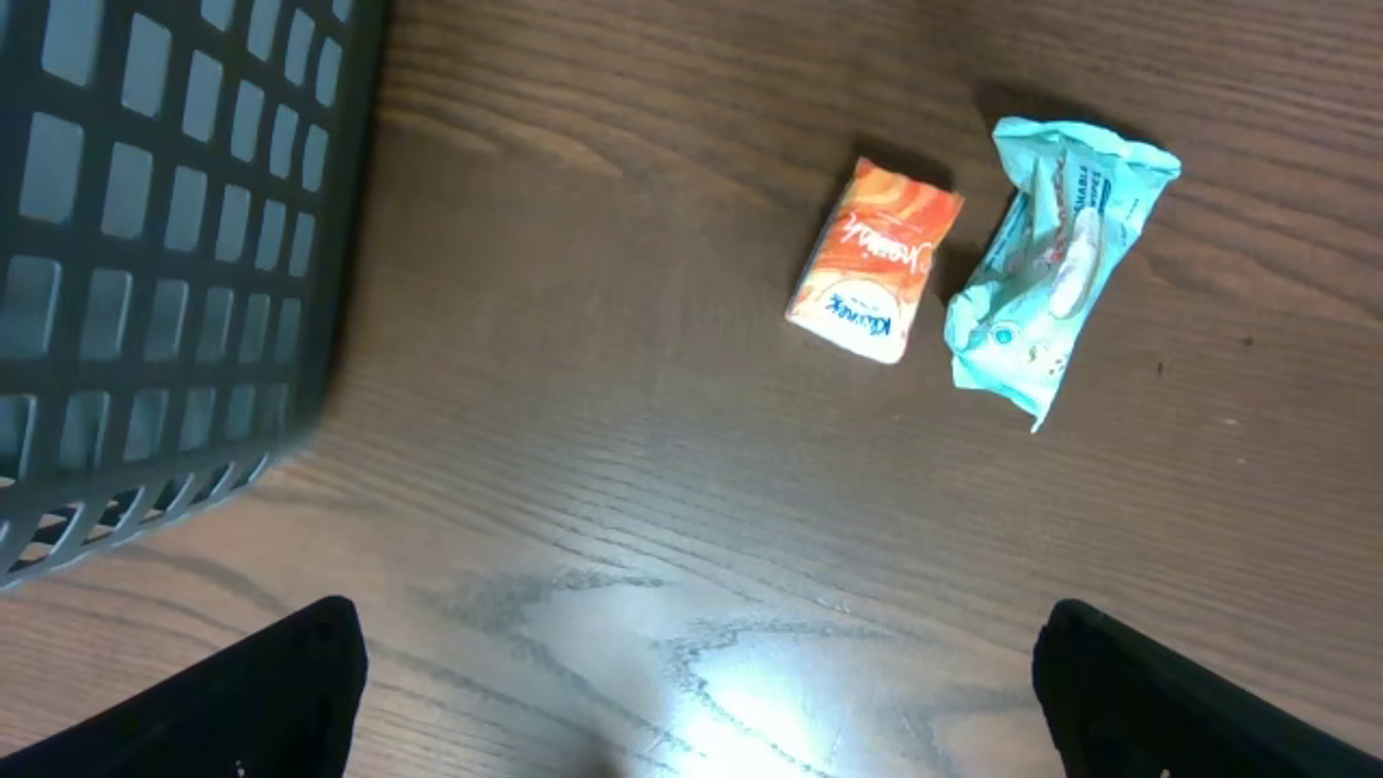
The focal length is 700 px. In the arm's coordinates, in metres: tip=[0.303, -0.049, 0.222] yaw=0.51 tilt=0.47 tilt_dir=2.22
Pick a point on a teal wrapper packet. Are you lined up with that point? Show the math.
Teal wrapper packet: pixel (1092, 180)
Going straight down, the gripper lands at: (730, 466)
Offset right in the image: about 0.140 m
Offset up in the image: about 0.118 m
Image right, in the arm's axes = (cos(yaw), sin(yaw)) = (cos(0.51), sin(0.51)) = (0.873, 0.488)
Image up, in the arm's axes = (-sin(yaw), cos(yaw)) = (-0.488, 0.873)
Move = offset right * image right + offset up * image up = 0.140 * (0.873, 0.488) + 0.118 * (-0.488, 0.873) = (0.065, 0.171) m
New position = tip + move = (0.303, -0.049) + (0.065, 0.171) = (0.368, 0.122) m
Distance to move = sqrt(0.065^2 + 0.171^2) = 0.183 m
Lined up (within 0.02 m)? 0.183 >= 0.02, so no
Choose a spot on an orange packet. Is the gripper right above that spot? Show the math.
Orange packet: pixel (856, 299)
Going straight down, the gripper lands at: (730, 466)
Offset right in the image: about 0.052 m
Offset up in the image: about 0.072 m
Image right, in the arm's axes = (cos(yaw), sin(yaw)) = (cos(0.51), sin(0.51)) = (0.873, 0.488)
Image up, in the arm's axes = (-sin(yaw), cos(yaw)) = (-0.488, 0.873)
Move = offset right * image right + offset up * image up = 0.052 * (0.873, 0.488) + 0.072 * (-0.488, 0.873) = (0.010, 0.088) m
New position = tip + move = (0.303, -0.049) + (0.010, 0.088) = (0.313, 0.039) m
Distance to move = sqrt(0.010^2 + 0.088^2) = 0.089 m
Lined up (within 0.02 m)? 0.089 >= 0.02, so no
